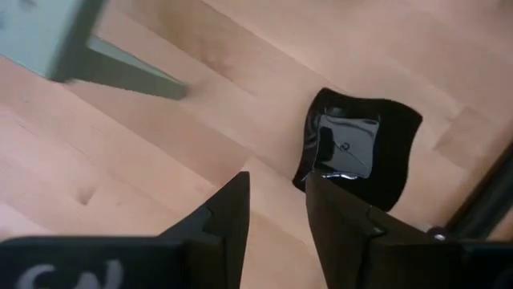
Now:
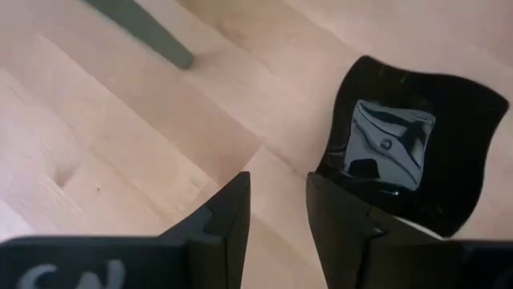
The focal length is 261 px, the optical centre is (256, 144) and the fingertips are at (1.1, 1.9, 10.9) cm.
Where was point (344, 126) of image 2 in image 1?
[313, 136]
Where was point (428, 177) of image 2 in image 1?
[375, 167]
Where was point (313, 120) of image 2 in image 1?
[289, 131]
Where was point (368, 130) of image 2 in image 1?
[331, 136]
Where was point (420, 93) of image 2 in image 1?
[366, 110]
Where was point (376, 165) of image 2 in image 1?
[339, 161]
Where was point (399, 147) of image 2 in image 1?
[355, 147]
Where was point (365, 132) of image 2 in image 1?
[330, 137]
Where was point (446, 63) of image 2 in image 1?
[386, 85]
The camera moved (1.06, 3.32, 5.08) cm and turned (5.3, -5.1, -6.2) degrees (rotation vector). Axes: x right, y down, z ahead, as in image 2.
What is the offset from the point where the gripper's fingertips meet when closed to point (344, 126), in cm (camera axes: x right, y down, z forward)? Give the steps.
In image 1: (313, 136)
Lens distortion: small
With the camera's turn undone = (313, 136) rotated by (-5.3, 5.1, 6.2) degrees = (337, 168)
Parallax in y = 168 - 126 = 42 px
Pixels from centre = 168 - 144 = 24 px
Depth = (focal length * move down - pixels from centre * move ahead) / parallax = (261 * 3.32 - 24 * 5.08) / 42 = (866.52 - 121.92) / 42 = 744.6 / 42 = 17.7 cm
Right of the camera = (x - centre x) * depth / focal length = (344 - 256) * 17.7 / 261 = 6.0 cm
Down from the camera = (y - centre y) * depth / focal length = (126 - 144) * 17.7 / 261 = -1.2 cm
From the fingertips = (right, down, depth) - fingertips = (6.0, -1.2, 17.7) - (1.1, 1.9, 10.9) = (4.9, -3.1, 6.8) cm
Between the fingers? no
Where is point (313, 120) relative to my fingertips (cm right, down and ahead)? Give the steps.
In image 1: (289, 131)
Lens distortion: small
With the camera's turn undone = (289, 131) rotated by (-5.3, 5.1, 6.2) degrees = (313, 160)
Parallax in y = 160 - 120 = 40 px
Pixels from centre = 160 - 144 = 16 px
Depth = (focal length * move down - pixels from centre * move ahead) / parallax = (261 * 3.32 - 16 * 5.08) / 40 = (866.52 - 81.28) / 40 = 785.24 / 40 = 19.6 cm
Right of the camera = (x - centre x) * depth / focal length = (313 - 256) * 19.6 / 261 = 4.3 cm
Down from the camera = (y - centre y) * depth / focal length = (120 - 144) * 19.6 / 261 = -1.8 cm
From the fingertips = (right, down, depth) - fingertips = (4.3, -1.8, 19.6) - (1.1, 1.9, 10.9) = (3.2, -3.7, 8.7) cm
Between the fingers? no
